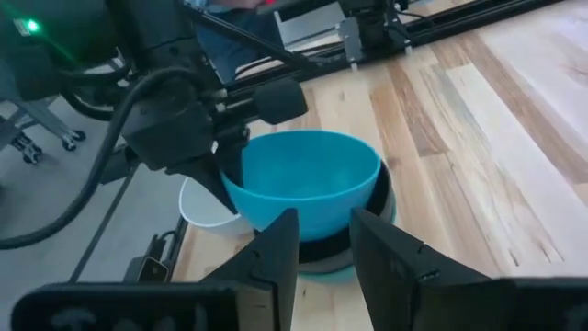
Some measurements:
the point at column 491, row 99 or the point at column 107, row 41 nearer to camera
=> the point at column 107, row 41
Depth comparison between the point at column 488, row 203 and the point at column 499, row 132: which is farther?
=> the point at column 499, row 132
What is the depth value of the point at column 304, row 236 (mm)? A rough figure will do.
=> approximately 242 millimeters
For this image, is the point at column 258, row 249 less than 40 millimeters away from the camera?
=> no
